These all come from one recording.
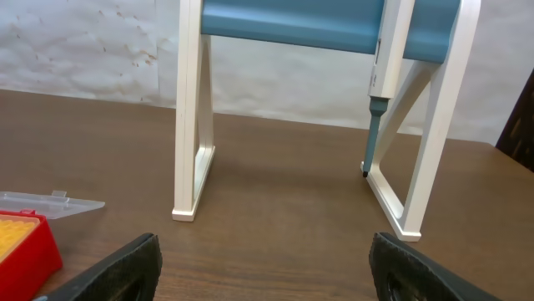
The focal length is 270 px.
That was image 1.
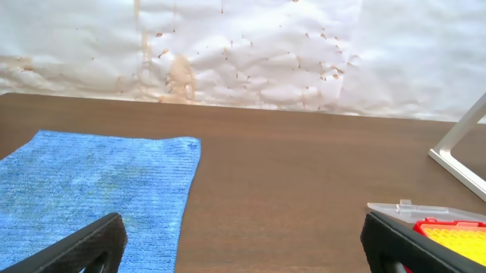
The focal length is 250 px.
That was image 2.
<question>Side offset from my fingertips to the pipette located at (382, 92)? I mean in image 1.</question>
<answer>right by 0.111 m</answer>
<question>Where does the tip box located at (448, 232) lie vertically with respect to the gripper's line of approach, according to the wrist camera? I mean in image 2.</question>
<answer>down by 0.123 m</answer>
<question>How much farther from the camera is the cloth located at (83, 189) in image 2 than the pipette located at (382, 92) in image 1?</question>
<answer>0.068 m</answer>
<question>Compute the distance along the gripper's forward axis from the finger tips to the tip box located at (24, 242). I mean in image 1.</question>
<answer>around 0.084 m</answer>
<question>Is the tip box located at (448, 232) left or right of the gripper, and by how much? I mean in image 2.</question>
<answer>right by 0.206 m</answer>
